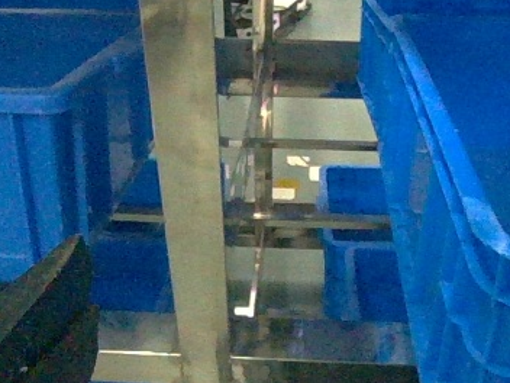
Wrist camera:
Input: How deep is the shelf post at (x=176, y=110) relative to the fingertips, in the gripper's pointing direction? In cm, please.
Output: 20.8 cm
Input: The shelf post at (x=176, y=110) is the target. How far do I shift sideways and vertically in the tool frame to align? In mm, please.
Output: left by 68 mm, down by 99 mm
